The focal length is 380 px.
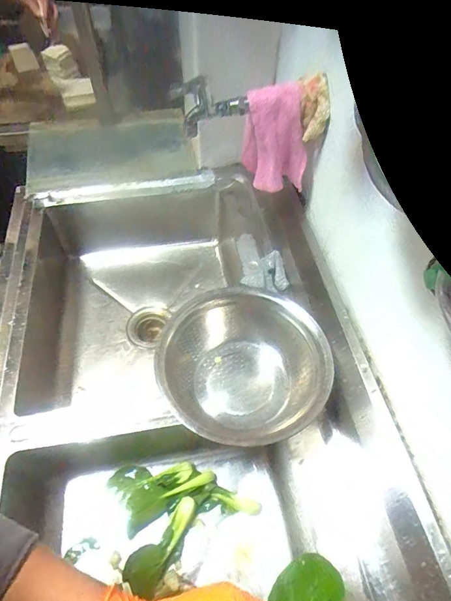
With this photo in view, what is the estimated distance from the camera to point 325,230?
0.630 metres

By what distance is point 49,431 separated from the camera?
0.592 meters

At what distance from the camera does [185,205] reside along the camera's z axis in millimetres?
1016

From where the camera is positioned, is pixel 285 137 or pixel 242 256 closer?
pixel 285 137

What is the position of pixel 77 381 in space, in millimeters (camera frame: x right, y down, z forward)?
(-321, 175, 834)

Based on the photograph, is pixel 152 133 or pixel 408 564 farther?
pixel 152 133

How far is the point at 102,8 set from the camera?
96.4cm

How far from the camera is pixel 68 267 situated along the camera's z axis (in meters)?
0.990

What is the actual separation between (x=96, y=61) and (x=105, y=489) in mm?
1134

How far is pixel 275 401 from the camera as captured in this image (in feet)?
2.019

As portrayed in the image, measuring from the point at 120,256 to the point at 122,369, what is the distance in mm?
318

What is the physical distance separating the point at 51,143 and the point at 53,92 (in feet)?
0.429

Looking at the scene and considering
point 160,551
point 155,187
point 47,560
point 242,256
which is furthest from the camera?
point 155,187

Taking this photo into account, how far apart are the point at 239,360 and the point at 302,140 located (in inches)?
14.98

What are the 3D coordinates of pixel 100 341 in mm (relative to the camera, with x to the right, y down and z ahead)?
(-293, 97, 896)

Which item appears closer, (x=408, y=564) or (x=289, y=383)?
(x=408, y=564)

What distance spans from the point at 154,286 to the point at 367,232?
57.0 cm

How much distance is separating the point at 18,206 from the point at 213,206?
1.538 feet

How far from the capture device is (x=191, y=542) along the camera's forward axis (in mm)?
668

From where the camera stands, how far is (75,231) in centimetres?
120.5

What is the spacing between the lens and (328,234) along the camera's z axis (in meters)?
0.627

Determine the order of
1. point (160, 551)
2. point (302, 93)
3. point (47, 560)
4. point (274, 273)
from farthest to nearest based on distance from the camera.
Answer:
point (274, 273)
point (160, 551)
point (302, 93)
point (47, 560)

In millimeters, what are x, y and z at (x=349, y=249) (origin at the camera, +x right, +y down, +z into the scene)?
(199, -82, 616)
